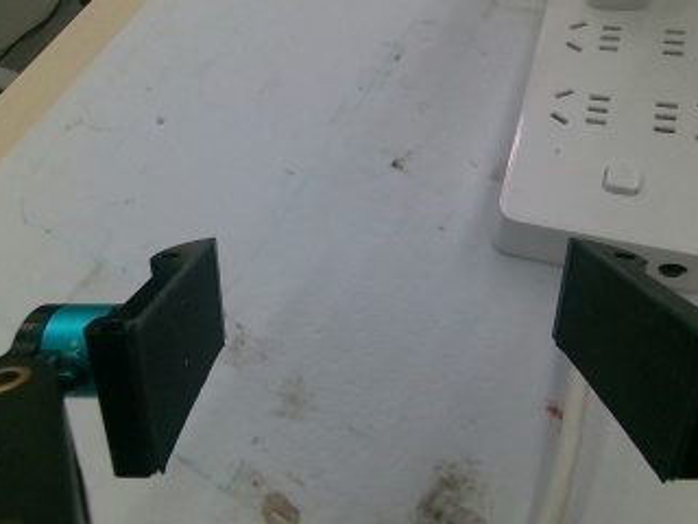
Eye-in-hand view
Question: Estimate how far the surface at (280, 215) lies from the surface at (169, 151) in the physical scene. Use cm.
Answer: The distance is about 9.0 centimeters.

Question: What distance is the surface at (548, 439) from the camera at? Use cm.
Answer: The surface at (548, 439) sits about 17.6 centimeters away.

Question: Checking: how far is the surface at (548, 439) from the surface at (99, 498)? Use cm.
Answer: They're about 18.6 centimeters apart.

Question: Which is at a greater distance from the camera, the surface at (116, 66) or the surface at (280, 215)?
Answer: My answer is the surface at (116, 66).

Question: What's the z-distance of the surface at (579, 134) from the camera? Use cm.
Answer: 19.5 centimeters, roughly.

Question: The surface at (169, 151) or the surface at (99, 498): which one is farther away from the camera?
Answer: My answer is the surface at (169, 151).

